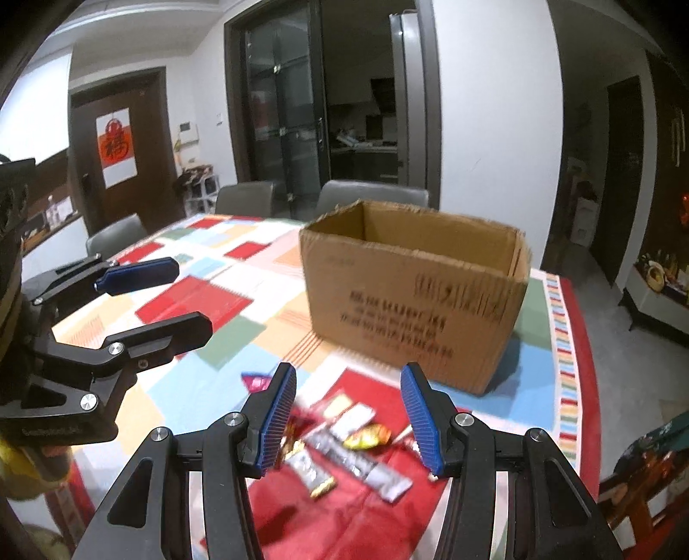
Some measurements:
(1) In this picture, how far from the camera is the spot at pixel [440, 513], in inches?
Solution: 6.4 in
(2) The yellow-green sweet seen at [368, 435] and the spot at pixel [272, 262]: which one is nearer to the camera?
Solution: the yellow-green sweet seen at [368, 435]
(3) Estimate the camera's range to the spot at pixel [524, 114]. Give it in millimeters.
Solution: 770 mm
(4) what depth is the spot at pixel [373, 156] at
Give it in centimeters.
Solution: 312.1 cm
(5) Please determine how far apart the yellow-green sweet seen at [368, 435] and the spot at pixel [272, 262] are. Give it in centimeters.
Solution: 43.4 cm
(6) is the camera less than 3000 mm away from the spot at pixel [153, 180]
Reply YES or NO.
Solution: YES
